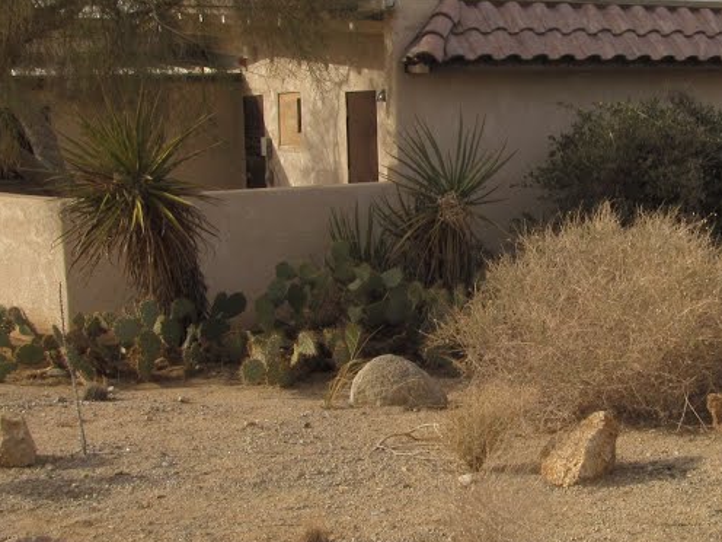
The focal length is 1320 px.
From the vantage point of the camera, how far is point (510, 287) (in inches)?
345

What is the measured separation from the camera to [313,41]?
13356 mm

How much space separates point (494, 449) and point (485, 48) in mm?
5912

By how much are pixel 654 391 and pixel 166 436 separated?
3069mm

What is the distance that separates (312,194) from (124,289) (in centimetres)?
187

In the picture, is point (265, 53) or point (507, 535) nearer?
point (507, 535)

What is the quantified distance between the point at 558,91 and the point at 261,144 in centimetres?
449

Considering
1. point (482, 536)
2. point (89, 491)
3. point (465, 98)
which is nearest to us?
point (482, 536)

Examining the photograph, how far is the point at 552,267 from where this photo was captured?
8.71 metres

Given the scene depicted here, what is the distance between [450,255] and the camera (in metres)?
11.5

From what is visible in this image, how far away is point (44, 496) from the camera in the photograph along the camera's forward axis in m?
7.15

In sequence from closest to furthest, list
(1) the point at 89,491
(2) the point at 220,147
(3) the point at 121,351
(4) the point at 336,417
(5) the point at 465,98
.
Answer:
(1) the point at 89,491 < (4) the point at 336,417 < (3) the point at 121,351 < (5) the point at 465,98 < (2) the point at 220,147

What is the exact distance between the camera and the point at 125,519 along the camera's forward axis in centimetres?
665

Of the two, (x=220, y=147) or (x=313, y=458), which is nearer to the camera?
(x=313, y=458)

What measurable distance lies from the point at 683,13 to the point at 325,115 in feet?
13.2

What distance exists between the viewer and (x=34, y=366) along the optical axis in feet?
35.0

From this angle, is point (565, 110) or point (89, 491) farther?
point (565, 110)

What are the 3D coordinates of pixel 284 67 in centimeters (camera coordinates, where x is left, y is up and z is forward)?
(84, 228, 1505)

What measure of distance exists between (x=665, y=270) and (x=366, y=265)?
3240 mm

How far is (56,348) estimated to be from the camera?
1074 centimetres

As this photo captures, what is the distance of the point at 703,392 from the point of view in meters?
8.23

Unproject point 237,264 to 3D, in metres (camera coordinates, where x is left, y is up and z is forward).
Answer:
(1.06, 0.06, 11.69)

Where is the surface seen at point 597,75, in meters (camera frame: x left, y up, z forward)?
(-2.41, 2.01, 13.39)
